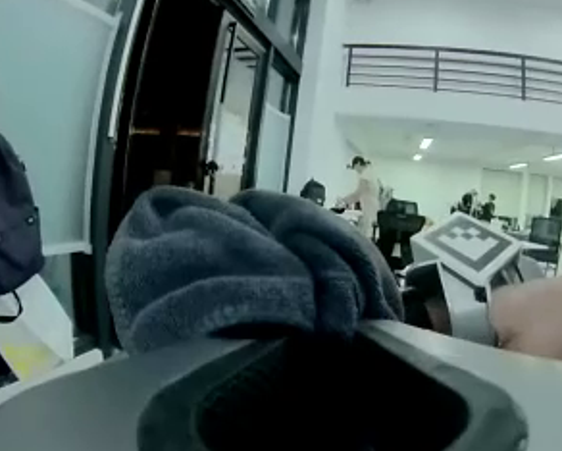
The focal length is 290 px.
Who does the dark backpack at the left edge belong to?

I can't tell from the photo who owns the backpack.

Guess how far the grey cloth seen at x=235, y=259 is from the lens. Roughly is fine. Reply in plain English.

The image puts the grey cloth seen at x=235, y=259 at a depth of 0.1m.

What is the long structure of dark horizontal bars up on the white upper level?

It's a railing along the edge of the upper floor.

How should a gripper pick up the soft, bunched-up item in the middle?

Pinch a raised fold and lift gently.

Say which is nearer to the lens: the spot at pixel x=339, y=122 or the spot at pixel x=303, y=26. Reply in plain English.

Comparing the spot at pixel x=339, y=122 and the spot at pixel x=303, y=26, the smaller distance from the camera belongs to the spot at pixel x=303, y=26.

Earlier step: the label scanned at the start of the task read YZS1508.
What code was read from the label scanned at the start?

YZS1508

